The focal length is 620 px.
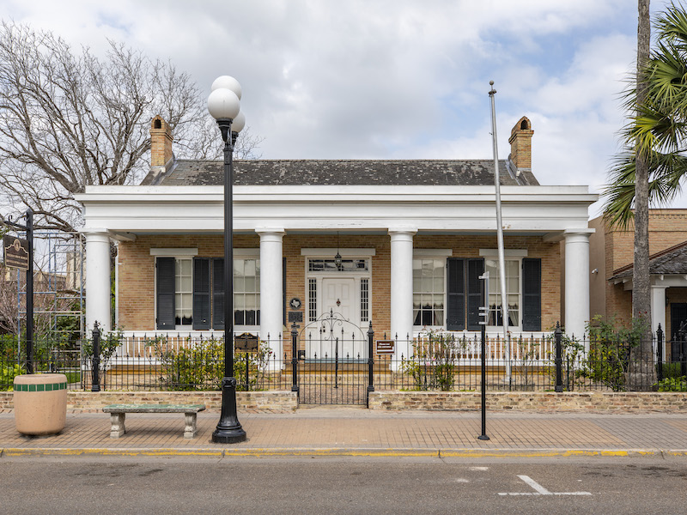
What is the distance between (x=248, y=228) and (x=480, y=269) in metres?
6.32

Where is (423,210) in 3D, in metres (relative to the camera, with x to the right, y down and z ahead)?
(1.93, -1.13, 14.82)

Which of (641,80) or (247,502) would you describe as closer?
(247,502)

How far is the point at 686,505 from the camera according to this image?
20.9 feet

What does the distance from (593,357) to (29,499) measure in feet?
32.2

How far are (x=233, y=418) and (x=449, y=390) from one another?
14.3 feet

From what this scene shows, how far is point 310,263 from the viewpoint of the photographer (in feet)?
55.0

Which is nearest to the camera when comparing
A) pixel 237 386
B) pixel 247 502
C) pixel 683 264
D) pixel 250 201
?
pixel 247 502

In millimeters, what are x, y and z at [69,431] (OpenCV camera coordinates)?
(-4315, 2735, 9715)

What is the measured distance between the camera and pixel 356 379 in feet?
46.3

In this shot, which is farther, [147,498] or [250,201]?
[250,201]

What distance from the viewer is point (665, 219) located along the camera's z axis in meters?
20.3

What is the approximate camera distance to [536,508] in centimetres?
632

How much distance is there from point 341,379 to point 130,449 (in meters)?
5.41

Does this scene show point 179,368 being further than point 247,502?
Yes

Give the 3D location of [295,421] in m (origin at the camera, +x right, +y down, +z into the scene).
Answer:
(-0.81, 2.78, 10.47)

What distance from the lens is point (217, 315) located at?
54.0ft

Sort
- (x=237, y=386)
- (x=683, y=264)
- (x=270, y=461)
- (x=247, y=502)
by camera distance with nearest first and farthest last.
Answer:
1. (x=247, y=502)
2. (x=270, y=461)
3. (x=237, y=386)
4. (x=683, y=264)

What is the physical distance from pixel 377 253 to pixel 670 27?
27.6 ft

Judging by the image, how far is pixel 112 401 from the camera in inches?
442

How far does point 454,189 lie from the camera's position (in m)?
14.8

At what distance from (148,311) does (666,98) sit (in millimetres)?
13070

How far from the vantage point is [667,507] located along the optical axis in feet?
20.8
